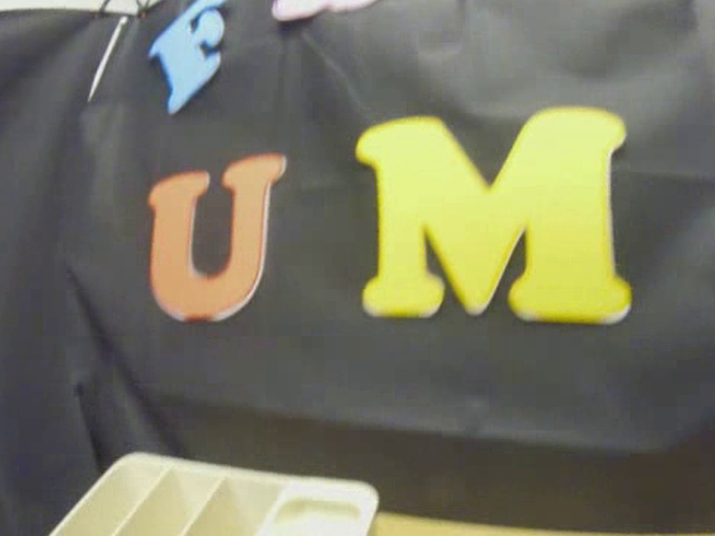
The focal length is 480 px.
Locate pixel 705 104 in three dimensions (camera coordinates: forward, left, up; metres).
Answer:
(0.494, -0.426, 0.294)

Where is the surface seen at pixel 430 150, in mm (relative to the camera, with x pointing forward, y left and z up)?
(666, -96, 193)

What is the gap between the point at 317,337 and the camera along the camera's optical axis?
0.733 meters

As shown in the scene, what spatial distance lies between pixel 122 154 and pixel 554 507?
1.032 m

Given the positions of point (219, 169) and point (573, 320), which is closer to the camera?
point (573, 320)

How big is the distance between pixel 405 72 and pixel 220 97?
33.4 cm

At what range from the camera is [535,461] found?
577mm

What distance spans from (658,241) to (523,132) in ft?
0.763

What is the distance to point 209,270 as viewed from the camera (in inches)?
31.62

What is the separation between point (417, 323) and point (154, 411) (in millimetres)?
542

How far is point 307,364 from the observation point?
2.420 ft

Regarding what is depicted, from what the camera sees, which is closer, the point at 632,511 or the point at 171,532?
the point at 171,532

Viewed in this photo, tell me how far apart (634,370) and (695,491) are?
226mm

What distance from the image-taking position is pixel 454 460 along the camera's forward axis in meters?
0.629

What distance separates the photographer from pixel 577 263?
22.20 inches

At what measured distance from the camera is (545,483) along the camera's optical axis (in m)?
0.573

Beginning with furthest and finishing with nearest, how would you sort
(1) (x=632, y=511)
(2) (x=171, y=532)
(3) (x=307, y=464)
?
(3) (x=307, y=464)
(1) (x=632, y=511)
(2) (x=171, y=532)

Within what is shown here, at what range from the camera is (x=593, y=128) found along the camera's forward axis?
56.1cm

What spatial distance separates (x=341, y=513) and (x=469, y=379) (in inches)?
11.48

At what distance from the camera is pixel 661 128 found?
521 millimetres

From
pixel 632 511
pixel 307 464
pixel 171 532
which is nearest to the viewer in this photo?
pixel 171 532

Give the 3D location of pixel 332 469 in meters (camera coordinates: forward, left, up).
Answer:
(0.721, 0.045, -0.364)

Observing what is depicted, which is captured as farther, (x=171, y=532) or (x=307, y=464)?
(x=307, y=464)
